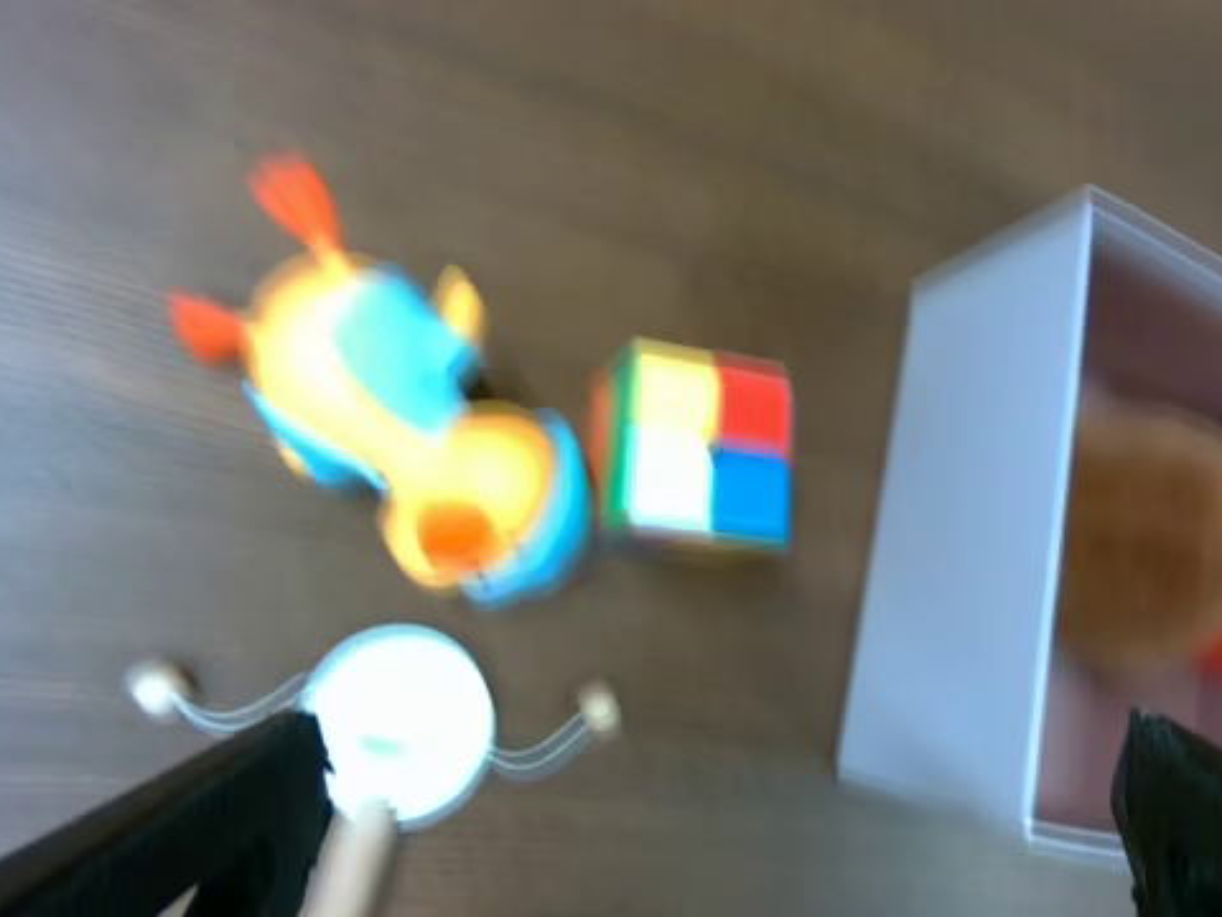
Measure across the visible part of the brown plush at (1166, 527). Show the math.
Real size ≈ 9.0 cm
Edge pixels: (1153, 667), (1177, 413)
Size in the image = √((1177 - 1153)² + (667 - 413)²) = 255 px
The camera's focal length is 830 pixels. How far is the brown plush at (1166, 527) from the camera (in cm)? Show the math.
Distance = focal length × real size / size in the image = 830 × 9.0 / 255 = 29.3 cm
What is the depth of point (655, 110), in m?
0.308
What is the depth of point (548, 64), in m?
0.293
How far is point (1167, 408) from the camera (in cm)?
39.0
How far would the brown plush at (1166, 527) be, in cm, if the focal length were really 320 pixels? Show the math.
Distance = focal length × real size / size in the image = 320 × 9.0 / 255 = 11.3 cm
